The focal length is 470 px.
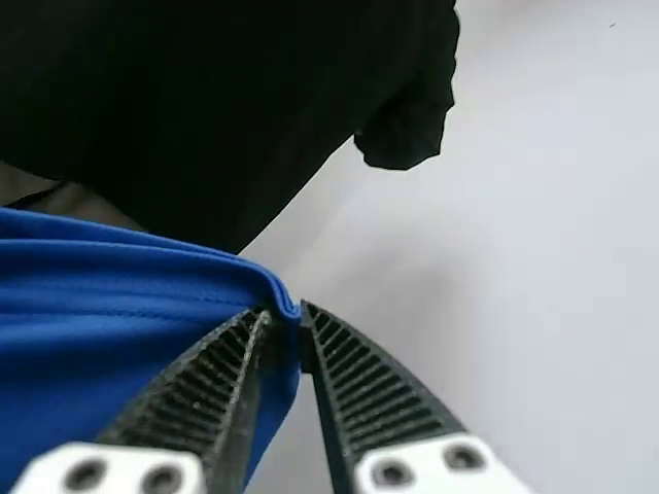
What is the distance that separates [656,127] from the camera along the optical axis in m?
0.47

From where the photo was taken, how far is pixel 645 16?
0.57 metres

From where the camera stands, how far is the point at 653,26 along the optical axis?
55.2 centimetres
